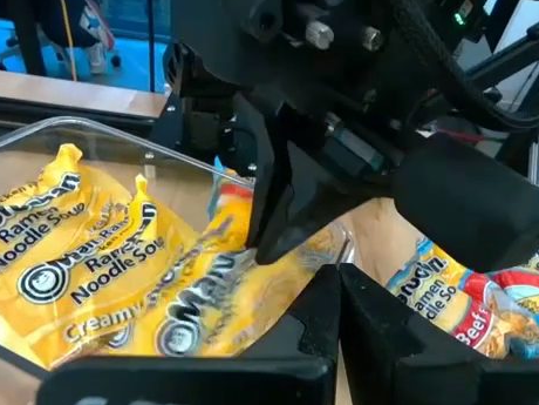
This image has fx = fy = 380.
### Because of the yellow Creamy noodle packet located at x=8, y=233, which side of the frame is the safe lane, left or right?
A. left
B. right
B. right

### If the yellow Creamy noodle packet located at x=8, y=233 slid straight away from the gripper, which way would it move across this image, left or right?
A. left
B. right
A. left

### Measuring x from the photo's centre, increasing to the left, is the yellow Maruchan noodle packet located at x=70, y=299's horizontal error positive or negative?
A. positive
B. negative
A. positive

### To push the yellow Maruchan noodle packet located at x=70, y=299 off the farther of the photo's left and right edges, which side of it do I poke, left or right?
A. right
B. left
B. left

